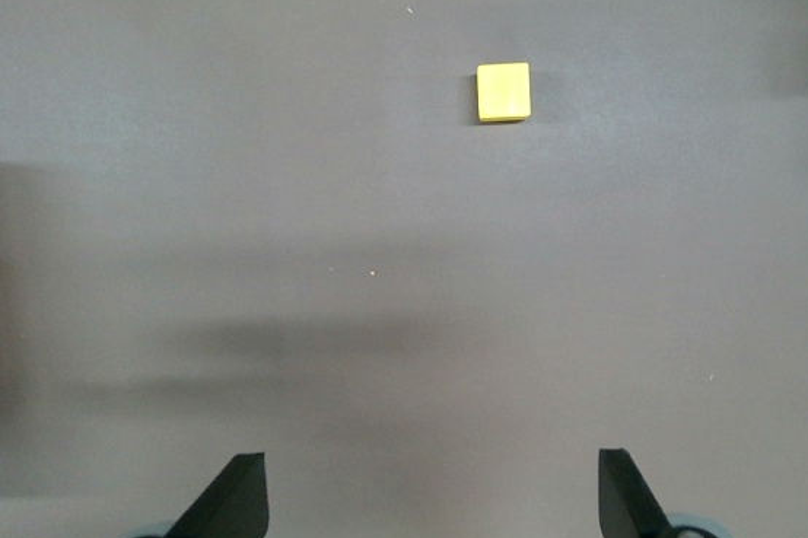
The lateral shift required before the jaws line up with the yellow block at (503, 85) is 4.7 centimeters right.
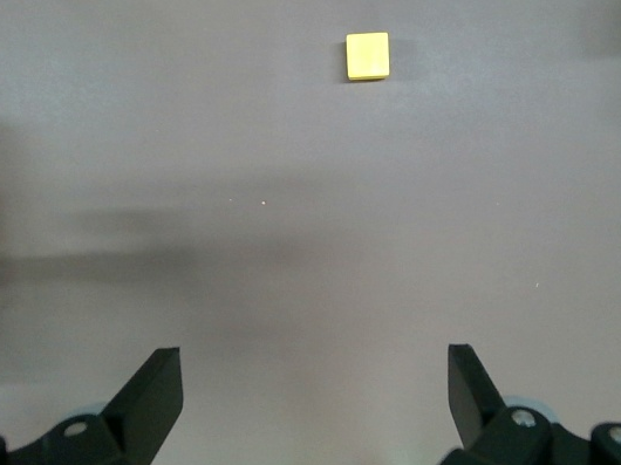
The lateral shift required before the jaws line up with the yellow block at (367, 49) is 4.1 centimeters right.
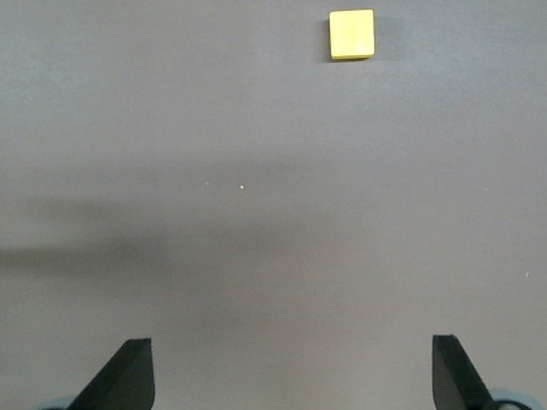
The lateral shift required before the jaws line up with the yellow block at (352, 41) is 4.7 centimeters right.
